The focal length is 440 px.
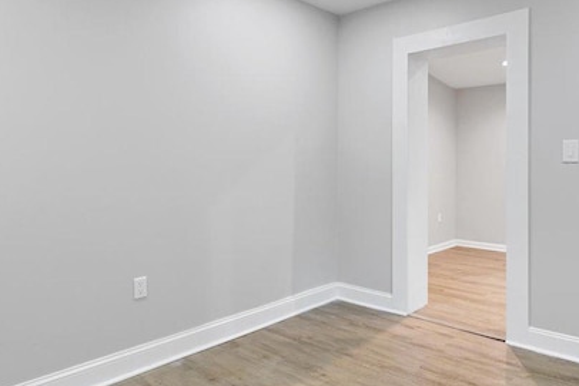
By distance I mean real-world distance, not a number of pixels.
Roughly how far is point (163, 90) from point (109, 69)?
30cm

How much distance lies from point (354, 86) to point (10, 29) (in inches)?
89.0

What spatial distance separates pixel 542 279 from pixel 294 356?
1.56m

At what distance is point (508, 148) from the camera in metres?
2.57

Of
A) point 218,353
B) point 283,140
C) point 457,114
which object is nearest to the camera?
point 218,353

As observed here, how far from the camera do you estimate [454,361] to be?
96.9 inches

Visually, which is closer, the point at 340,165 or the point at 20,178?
the point at 20,178

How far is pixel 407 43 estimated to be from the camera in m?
3.13

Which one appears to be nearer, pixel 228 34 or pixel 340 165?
pixel 228 34

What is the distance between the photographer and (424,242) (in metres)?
3.43

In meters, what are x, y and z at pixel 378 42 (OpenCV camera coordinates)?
(0.71, -1.19, 3.34)

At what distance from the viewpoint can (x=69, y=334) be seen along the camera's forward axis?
93.0 inches

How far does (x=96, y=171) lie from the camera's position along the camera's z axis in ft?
7.92

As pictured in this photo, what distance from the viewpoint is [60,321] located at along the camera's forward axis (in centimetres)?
233

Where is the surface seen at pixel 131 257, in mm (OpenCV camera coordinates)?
(-835, 346, 2556)

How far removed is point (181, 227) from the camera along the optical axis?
2748mm

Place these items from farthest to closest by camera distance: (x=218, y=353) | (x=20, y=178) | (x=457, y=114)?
(x=457, y=114) > (x=218, y=353) > (x=20, y=178)

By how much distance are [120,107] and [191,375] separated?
4.90 feet

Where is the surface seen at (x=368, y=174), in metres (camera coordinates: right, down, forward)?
(0.65, -0.15, 3.46)

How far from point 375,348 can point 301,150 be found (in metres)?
1.55

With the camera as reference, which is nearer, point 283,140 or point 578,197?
point 578,197

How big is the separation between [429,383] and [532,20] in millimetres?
2196

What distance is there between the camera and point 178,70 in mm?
2695
